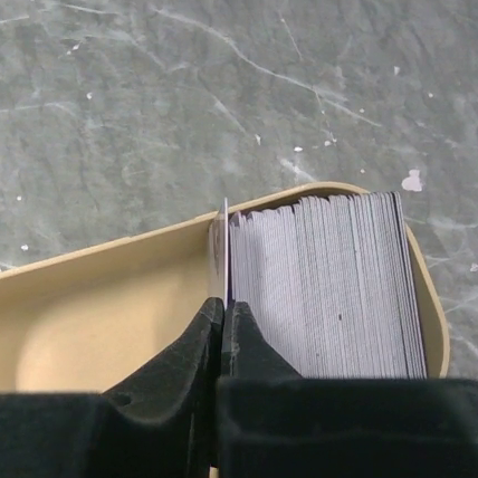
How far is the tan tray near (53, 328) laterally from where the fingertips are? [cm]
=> left 7.7
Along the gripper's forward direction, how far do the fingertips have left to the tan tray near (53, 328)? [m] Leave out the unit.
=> 0.025
